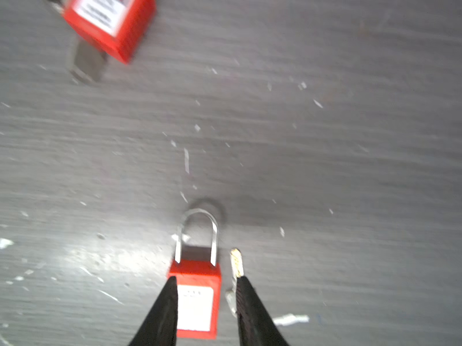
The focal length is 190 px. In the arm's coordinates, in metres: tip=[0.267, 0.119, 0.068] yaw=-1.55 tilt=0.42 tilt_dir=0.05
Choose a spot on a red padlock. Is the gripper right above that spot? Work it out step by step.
Red padlock: at (197, 274)
Going straight down, the gripper lands at: (207, 237)
Offset right in the picture ≈ -0.006 m
Offset up in the picture ≈ -0.018 m
Picture right, in the arm's axes = (cos(yaw), sin(yaw)) = (cos(-1.55), sin(-1.55)) = (0.021, -1.000)
Picture up, in the arm's axes = (-sin(yaw), cos(yaw)) = (1.000, 0.021)
Move = offset right · picture right + offset up · picture up = -0.006 · (0.021, -1.000) + (-0.018) · (1.000, 0.021) = (-0.018, 0.006) m
Target = tip + move = (0.267, 0.119) + (-0.018, 0.006) = (0.249, 0.125) m
Distance to move = √((-0.018)² + 0.006²) = 0.019 m
Lined up (within 0.02 m)? 0.019 < 0.02, so yes
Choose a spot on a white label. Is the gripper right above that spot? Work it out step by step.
White label: at (195, 303)
Going straight down, the gripper lands at: (207, 237)
Offset right in the picture ≈ -0.008 m
Offset up in the picture ≈ -0.038 m
Picture right, in the arm's axes = (cos(yaw), sin(yaw)) = (cos(-1.55), sin(-1.55)) = (0.021, -1.000)
Picture up, in the arm's axes = (-sin(yaw), cos(yaw)) = (1.000, 0.021)
Move = offset right · picture right + offset up · picture up = -0.008 · (0.021, -1.000) + (-0.038) · (1.000, 0.021) = (-0.038, 0.007) m
Target = tip + move = (0.267, 0.119) + (-0.038, 0.007) = (0.229, 0.126) m
Distance to move = √((-0.038)² + 0.007²) = 0.039 m
Lined up (within 0.02 m)? 0.039 ≥ 0.02, so no
